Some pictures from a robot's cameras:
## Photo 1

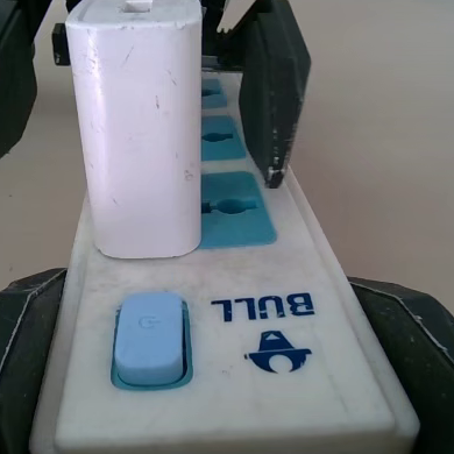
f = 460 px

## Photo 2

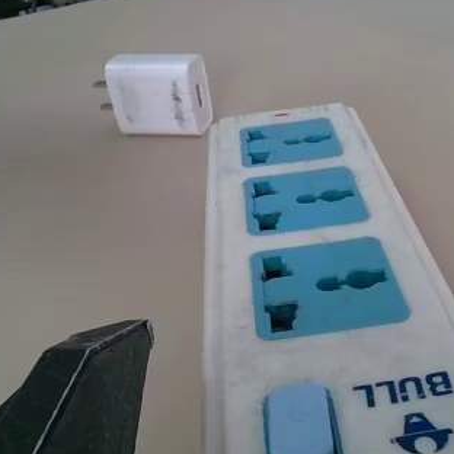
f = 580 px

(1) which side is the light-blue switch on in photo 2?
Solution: Right.
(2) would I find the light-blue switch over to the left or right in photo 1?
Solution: Left.
